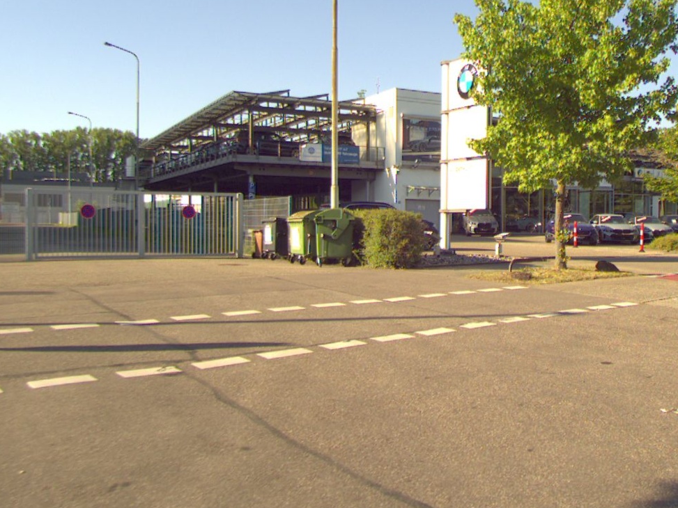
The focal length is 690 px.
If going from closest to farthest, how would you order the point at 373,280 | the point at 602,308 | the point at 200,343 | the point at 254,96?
the point at 200,343 → the point at 602,308 → the point at 373,280 → the point at 254,96

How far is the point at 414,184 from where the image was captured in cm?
4412

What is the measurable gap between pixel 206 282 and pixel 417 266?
5610 millimetres

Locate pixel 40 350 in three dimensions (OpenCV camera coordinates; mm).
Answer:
(-2794, 876, 6926)

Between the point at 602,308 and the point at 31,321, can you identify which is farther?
the point at 602,308

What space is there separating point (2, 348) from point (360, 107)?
3983 centimetres

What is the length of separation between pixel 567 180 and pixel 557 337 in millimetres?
8611

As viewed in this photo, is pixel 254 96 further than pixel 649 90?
Yes

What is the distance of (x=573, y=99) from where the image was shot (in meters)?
14.9

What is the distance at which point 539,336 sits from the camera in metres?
7.89

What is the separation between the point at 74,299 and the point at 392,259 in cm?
800

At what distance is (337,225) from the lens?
17499 mm

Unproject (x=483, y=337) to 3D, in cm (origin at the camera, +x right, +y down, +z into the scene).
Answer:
(165, 92, 779)

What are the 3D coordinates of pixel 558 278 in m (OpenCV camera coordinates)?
(4.53, 0.48, 13.90)

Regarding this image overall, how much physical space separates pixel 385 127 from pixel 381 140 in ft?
3.20

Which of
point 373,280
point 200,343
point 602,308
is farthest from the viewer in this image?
point 373,280

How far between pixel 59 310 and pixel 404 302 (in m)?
4.68

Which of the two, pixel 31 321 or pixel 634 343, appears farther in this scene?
pixel 31 321

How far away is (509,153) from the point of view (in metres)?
15.9

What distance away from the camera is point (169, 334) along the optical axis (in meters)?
7.89

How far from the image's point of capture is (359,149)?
159 ft

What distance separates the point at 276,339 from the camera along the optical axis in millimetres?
7642

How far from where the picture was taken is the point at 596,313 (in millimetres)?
9433
